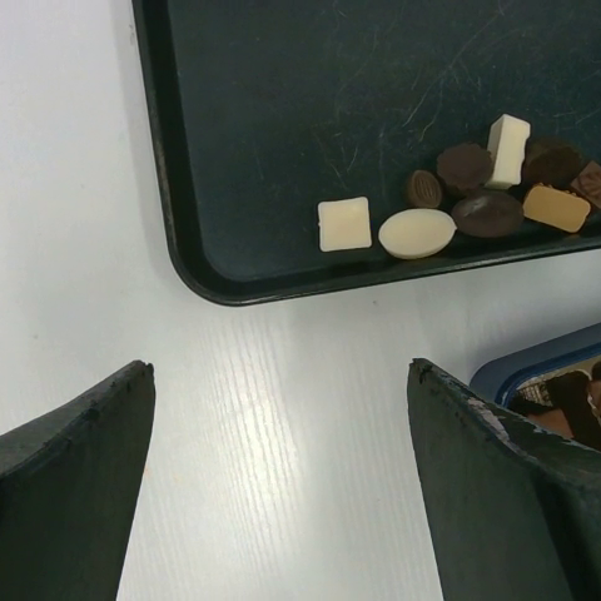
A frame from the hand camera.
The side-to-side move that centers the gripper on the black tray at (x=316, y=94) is 2.1 cm right.
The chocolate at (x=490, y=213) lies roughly 18.6 cm from the fingertips.
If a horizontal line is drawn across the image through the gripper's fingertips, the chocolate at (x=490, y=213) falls above it.
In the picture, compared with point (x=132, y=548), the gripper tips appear higher.
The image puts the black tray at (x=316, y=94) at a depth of 31.4 cm.
